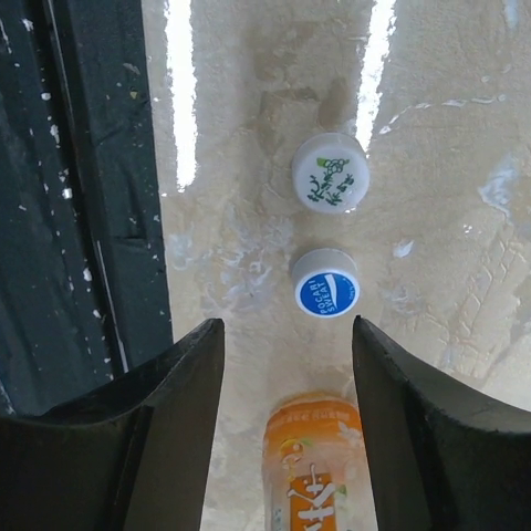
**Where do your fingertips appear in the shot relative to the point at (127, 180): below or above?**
In the shot, the fingertips are below the point at (127, 180).

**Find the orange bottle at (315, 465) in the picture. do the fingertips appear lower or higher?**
The fingertips are higher in the picture.

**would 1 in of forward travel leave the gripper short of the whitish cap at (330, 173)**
Yep

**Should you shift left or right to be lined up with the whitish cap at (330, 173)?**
From what I can see, right.

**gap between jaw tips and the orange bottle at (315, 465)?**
About 10.4 cm.

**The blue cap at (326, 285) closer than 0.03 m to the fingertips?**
Nope

